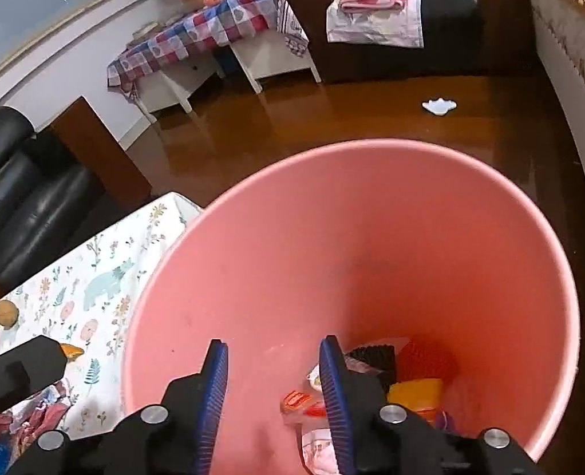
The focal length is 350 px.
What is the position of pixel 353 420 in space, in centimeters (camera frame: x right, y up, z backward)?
(1.6, -4.5, -7.8)

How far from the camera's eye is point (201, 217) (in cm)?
22.1

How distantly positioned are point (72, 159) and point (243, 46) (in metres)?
0.938

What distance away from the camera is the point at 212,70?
2085 millimetres

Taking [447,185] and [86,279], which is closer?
[447,185]

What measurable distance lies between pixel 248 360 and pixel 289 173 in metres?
0.142

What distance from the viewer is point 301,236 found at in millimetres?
254

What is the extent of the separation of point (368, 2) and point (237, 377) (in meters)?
1.243

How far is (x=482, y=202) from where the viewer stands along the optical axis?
0.168 meters

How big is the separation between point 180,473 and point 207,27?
1.735 metres

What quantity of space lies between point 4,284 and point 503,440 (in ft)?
4.223

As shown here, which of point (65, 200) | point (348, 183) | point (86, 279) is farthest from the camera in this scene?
point (65, 200)

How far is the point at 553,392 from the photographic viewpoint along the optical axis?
0.280ft

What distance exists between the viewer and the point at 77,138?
1.072 meters

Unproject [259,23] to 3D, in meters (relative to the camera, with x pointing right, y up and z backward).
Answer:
(-0.130, 0.939, -1.333)

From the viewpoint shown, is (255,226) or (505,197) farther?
(255,226)

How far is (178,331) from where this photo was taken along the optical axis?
0.663ft

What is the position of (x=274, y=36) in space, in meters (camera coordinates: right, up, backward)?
(-0.069, 0.905, -1.404)

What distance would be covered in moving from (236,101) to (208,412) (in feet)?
6.193

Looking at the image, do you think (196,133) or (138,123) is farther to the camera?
(138,123)

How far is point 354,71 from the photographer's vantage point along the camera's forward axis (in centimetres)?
134.1

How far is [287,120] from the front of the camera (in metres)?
1.407

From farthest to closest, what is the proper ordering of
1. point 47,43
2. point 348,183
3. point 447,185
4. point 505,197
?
point 47,43 → point 348,183 → point 447,185 → point 505,197
